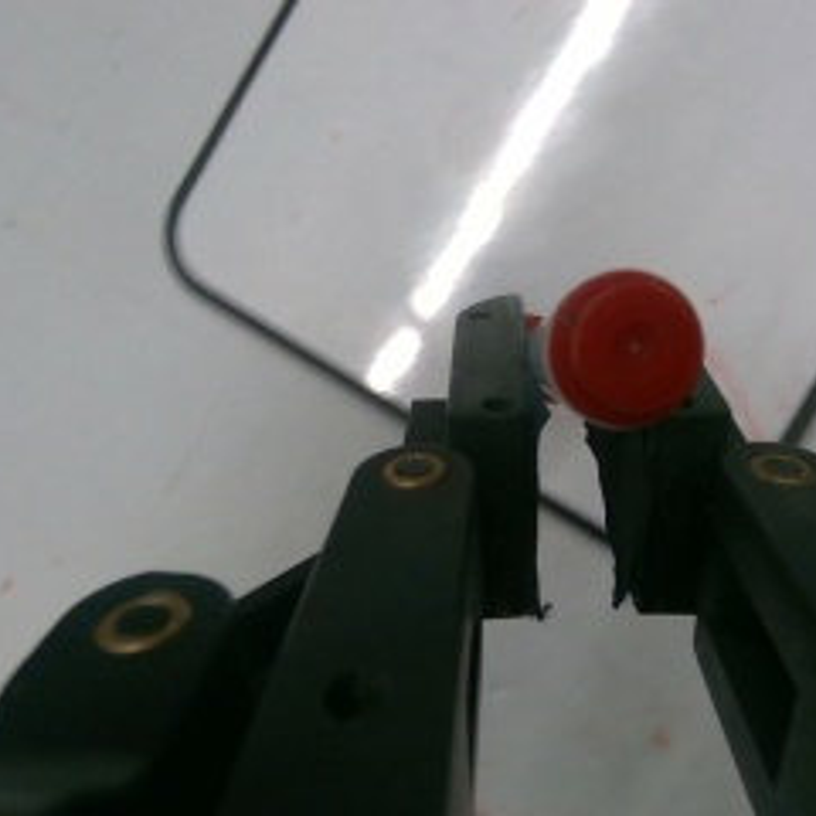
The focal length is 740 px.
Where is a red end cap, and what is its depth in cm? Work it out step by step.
Position in the image: (627, 345)
Opposite edges: (625, 270), (625, 426)
Size in pixels = 426 − 270 = 156 px
True size ≈ 1.7 cm
Depth = focal length × true size / size in pixels = 740 × 1.7 / 156 = 8.1 cm
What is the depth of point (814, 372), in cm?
15.5
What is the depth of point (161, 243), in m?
0.190
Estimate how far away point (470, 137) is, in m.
0.174
